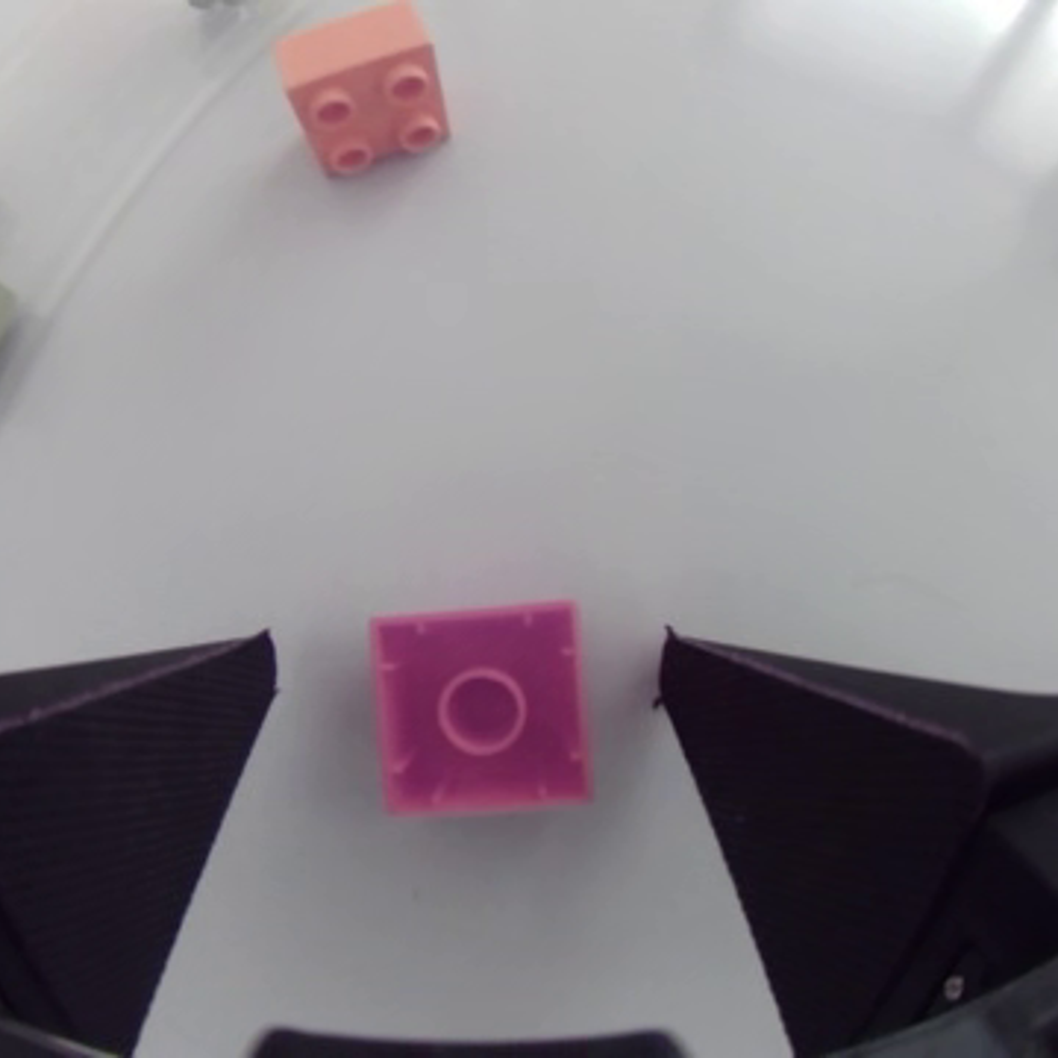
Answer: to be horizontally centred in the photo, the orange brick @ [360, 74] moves right.
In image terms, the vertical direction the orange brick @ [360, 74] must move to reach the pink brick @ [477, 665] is down.
